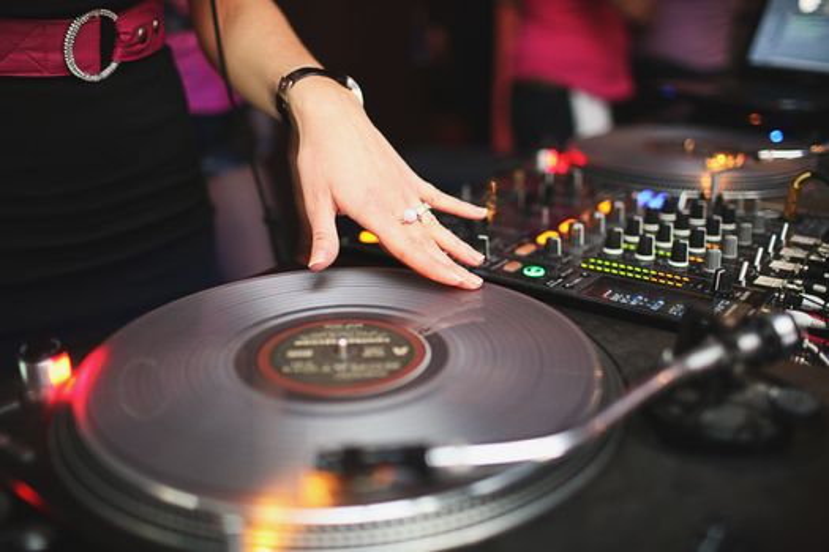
Could you estimate how far the vinyl record @ 686,160 is from the camera? Roughly is fine.
54 inches
Depth reading at the point at 3,84? Roughly is fine.
44 inches
Depth of the silver belt buckle @ 73,38 from the viewer? Roughly is fine.
44 inches
When you look at this picture and think about how far things are from the camera, which would you say is nearer, the record label @ 343,357 or the point at 787,19?
the record label @ 343,357
Quick one: depth of the point at 725,357? Roughly is fine.
33 inches
